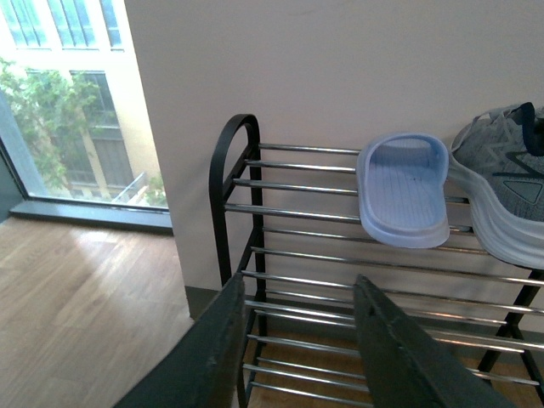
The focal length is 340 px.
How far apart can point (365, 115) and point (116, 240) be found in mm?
985

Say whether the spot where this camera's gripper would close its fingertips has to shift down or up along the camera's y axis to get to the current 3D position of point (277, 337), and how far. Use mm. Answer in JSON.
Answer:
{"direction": "down", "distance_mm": 285}

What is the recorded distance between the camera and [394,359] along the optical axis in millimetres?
72

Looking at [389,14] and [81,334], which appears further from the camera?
[81,334]

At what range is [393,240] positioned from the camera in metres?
0.301

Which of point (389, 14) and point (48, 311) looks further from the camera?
point (48, 311)

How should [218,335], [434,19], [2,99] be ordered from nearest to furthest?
[218,335]
[434,19]
[2,99]

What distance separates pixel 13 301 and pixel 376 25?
44.19 inches

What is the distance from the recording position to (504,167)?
299 mm

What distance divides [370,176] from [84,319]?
33.19 inches

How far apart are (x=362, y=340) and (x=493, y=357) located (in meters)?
0.756

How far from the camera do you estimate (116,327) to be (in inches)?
33.64

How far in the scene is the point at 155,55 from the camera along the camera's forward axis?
0.505 meters

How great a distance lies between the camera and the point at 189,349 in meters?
0.067

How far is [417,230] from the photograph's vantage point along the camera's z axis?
0.297 m

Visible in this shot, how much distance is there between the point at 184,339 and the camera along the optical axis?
0.230ft

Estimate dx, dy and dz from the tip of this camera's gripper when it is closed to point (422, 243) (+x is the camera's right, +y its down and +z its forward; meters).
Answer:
(0.123, 0.009, 0.195)

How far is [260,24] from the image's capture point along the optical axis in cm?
45.5

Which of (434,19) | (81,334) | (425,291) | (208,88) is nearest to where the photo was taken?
(434,19)

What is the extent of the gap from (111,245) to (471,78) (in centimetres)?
110.7

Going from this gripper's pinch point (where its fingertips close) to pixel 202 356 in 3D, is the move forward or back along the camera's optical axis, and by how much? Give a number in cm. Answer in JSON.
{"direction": "back", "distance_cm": 3.5}

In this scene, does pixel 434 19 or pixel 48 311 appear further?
pixel 48 311

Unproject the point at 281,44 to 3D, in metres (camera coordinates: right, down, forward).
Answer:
(0.013, -0.225, 0.463)

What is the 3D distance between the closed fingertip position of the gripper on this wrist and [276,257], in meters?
0.588

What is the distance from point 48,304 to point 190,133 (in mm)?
723

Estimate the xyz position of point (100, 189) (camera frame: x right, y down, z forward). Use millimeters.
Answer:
(-661, -73, 1298)

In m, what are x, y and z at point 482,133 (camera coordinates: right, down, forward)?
(0.231, -0.082, 0.370)
